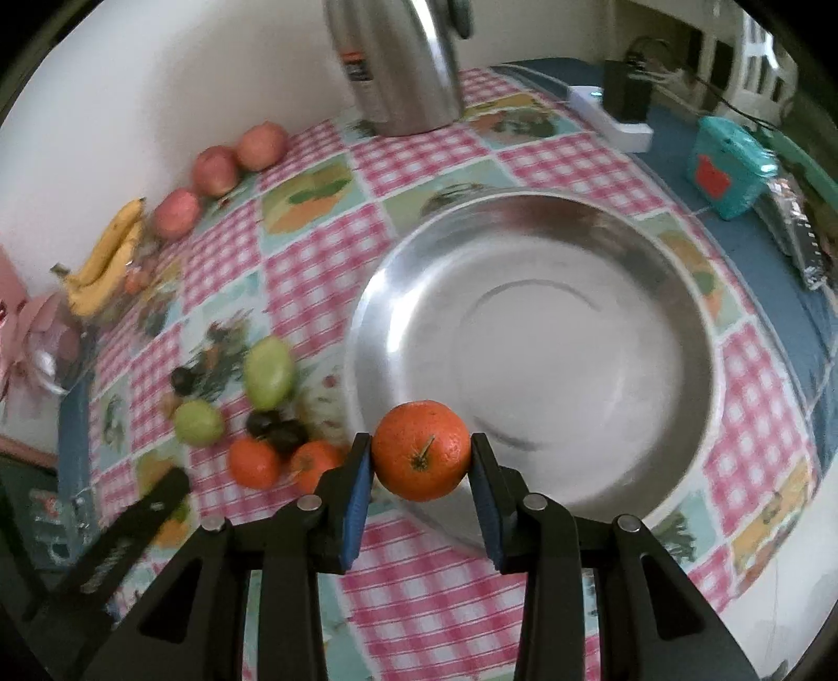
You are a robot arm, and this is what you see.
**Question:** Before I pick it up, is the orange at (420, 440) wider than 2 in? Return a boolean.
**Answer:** false

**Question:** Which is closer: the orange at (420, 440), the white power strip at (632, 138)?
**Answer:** orange

